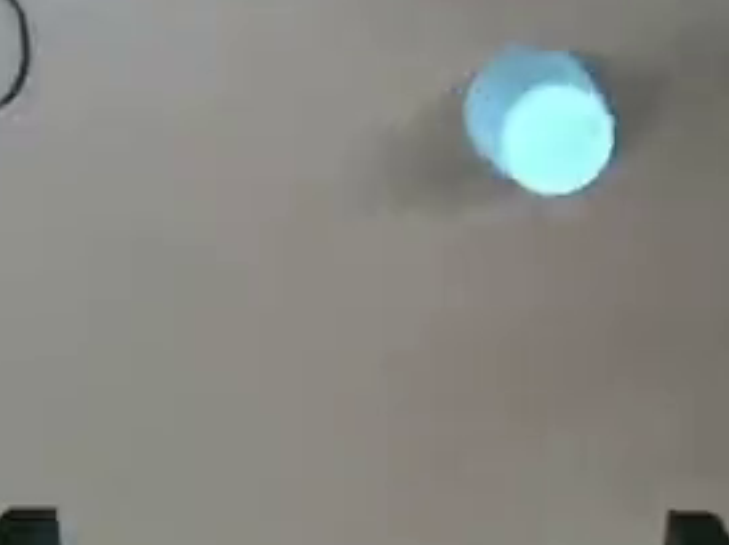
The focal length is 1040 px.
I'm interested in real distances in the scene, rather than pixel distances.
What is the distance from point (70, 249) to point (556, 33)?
0.993ft

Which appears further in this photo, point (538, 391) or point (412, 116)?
point (538, 391)

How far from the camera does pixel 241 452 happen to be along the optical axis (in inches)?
25.39

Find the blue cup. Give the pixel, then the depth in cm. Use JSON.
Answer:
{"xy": [540, 124], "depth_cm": 49.9}

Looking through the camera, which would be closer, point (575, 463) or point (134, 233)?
point (134, 233)

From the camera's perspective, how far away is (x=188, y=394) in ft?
2.076

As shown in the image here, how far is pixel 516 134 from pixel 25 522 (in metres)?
0.393

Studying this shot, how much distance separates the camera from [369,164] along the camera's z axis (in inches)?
23.21

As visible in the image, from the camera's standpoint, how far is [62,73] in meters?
0.573

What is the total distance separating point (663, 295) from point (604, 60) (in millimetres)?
146

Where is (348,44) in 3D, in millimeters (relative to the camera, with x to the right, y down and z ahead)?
(-8, -127, 568)

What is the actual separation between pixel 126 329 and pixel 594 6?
32.7cm

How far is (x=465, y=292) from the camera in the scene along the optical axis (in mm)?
613

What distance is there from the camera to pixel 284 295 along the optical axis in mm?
613

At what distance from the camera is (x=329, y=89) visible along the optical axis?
1.891ft

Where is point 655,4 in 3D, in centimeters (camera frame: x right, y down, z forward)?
(16.3, -15.0, 56.0)

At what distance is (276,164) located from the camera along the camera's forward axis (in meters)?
0.589

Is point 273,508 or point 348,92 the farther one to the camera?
point 273,508
